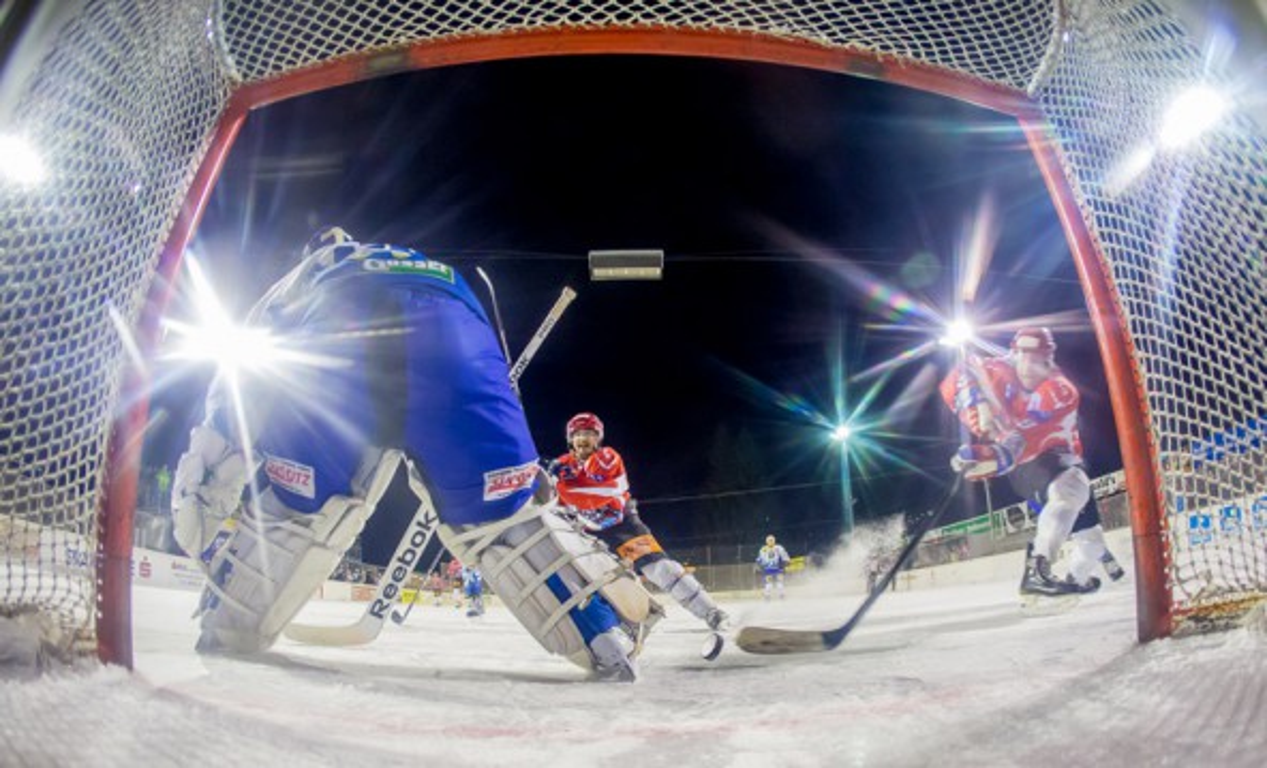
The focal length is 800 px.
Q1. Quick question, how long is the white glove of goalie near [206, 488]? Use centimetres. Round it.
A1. Looks like 35cm.

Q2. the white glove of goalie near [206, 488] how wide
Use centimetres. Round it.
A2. I'd put it at 19cm.

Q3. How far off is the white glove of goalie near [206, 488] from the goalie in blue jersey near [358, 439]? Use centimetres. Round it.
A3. The distance is about 44cm.

